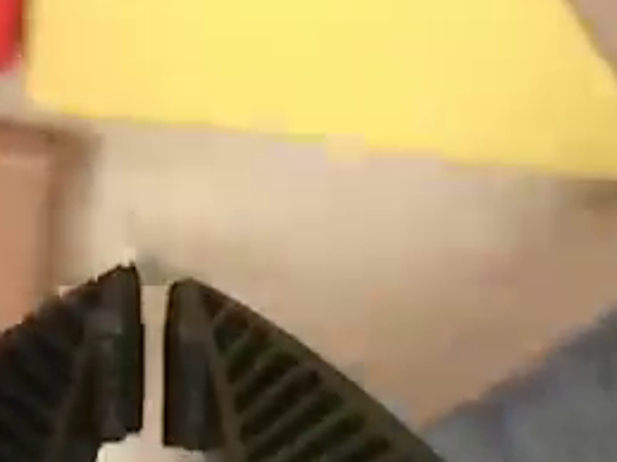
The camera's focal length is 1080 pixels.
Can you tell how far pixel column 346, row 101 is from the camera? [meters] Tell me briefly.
Measured from the camera, pixel column 346, row 101 is 0.116 m away.
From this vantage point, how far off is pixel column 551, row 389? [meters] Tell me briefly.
The camera sees pixel column 551, row 389 at a depth of 0.149 m.
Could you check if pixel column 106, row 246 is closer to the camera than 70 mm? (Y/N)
N
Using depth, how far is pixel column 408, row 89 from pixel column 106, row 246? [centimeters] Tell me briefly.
The distance from pixel column 408, row 89 to pixel column 106, row 246 is 4.0 cm.
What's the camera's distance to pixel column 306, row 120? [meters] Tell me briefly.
Measured from the camera, pixel column 306, row 120 is 0.116 m away.
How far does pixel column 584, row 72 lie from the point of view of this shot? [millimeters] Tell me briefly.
From where the picture was taken, pixel column 584, row 72 is about 117 mm away.
